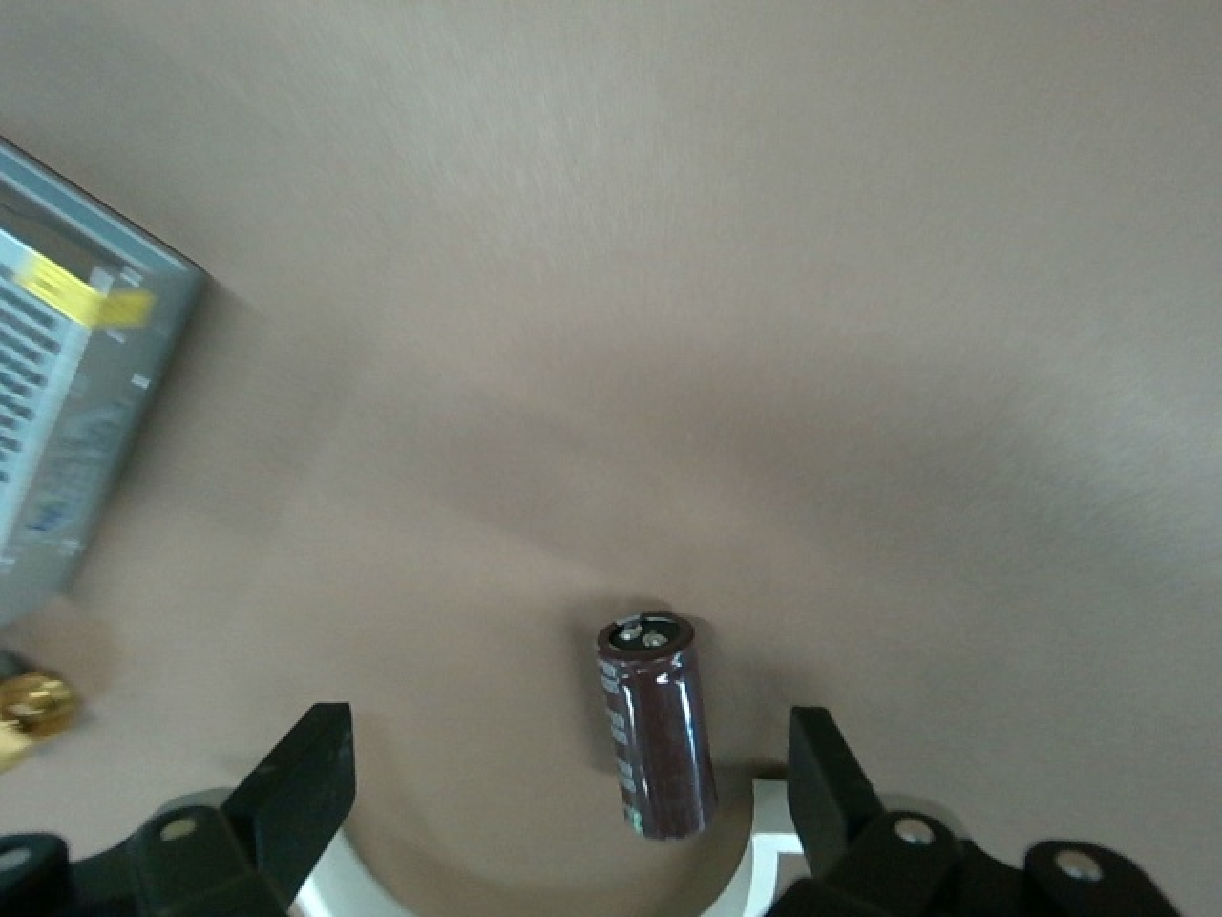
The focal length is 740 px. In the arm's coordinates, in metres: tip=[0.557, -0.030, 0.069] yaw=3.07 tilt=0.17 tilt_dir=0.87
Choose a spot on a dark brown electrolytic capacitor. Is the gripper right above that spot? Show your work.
Dark brown electrolytic capacitor: at (657, 723)
Spot straight below the gripper: (602, 628)
Gap right in the image: about 0.018 m
Gap up in the image: about -0.023 m
Image right, in the arm's axes = (cos(yaw), sin(yaw)) = (cos(3.07), sin(3.07)) = (-0.997, 0.072)
Image up, in the arm's axes = (-sin(yaw), cos(yaw)) = (-0.072, -0.997)
Move = gap right * image right + gap up * image up = 0.018 * (-0.997, 0.072) + (-0.023) * (-0.072, -0.997) = (-0.016, 0.024) m
Goal = tip + move = (0.557, -0.030) + (-0.016, 0.024) = (0.541, -0.006) m
Distance to move = sqrt((-0.016)^2 + 0.024^2) = 0.029 m
Lined up (within 0.02 m)? 0.029 >= 0.02, so no
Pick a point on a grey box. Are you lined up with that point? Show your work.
Grey box: at (67, 411)
Spot straight below the gripper: (602, 628)
Gap right in the image: about -0.143 m
Gap up in the image: about 0.070 m
Image right, in the arm's axes = (cos(yaw), sin(yaw)) = (cos(3.07), sin(3.07)) = (-0.997, 0.072)
Image up, in the arm's axes = (-sin(yaw), cos(yaw)) = (-0.072, -0.997)
Move = gap right * image right + gap up * image up = -0.143 * (-0.997, 0.072) + 0.070 * (-0.072, -0.997) = (0.138, -0.080) m
Goal = tip + move = (0.557, -0.030) + (0.138, -0.080) = (0.695, -0.110) m
Distance to move = sqrt(0.138^2 + (-0.080)^2) = 0.160 m
Lined up (within 0.02 m)? 0.160 >= 0.02, so no
